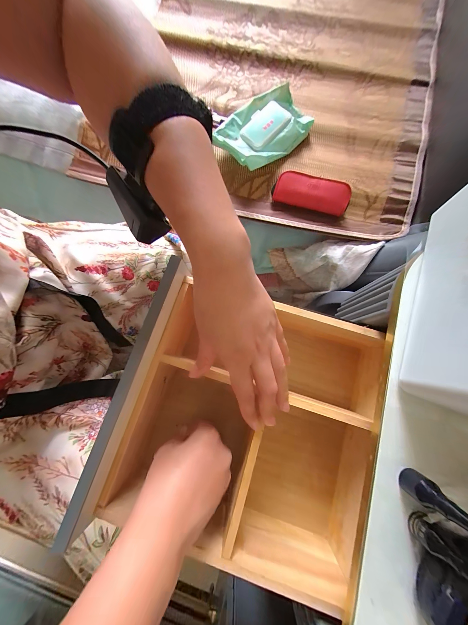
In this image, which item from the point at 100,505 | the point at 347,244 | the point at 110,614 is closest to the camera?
the point at 110,614

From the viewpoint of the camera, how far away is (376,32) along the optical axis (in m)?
0.461

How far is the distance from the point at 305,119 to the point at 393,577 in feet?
2.159

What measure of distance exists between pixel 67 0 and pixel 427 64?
730mm

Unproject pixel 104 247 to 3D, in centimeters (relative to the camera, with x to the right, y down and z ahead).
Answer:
(-23.0, -11.6, 36.2)

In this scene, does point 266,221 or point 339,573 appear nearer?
point 339,573

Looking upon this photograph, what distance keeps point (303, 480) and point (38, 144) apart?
2.919 feet

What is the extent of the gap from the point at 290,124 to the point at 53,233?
19.38 inches

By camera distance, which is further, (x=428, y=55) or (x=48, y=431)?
(x=428, y=55)

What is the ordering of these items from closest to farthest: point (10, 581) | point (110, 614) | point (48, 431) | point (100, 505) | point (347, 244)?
point (110, 614)
point (100, 505)
point (48, 431)
point (347, 244)
point (10, 581)

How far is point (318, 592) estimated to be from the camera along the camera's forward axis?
0.183 metres

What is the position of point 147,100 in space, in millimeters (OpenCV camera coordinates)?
(-56, -136, 131)

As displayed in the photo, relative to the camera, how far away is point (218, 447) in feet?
0.660

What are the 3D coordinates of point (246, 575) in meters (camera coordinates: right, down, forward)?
(0.011, 0.235, 0.182)

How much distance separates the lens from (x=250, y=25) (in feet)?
1.723

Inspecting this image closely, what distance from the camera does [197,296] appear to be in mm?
163

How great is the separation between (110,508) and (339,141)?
0.691 m

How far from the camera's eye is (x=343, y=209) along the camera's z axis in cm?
38.5

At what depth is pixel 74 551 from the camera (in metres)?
0.270

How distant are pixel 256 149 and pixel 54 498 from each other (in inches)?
26.30

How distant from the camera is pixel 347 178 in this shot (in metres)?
0.407

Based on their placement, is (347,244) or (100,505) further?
(347,244)

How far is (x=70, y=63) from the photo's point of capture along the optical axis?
14.2 cm
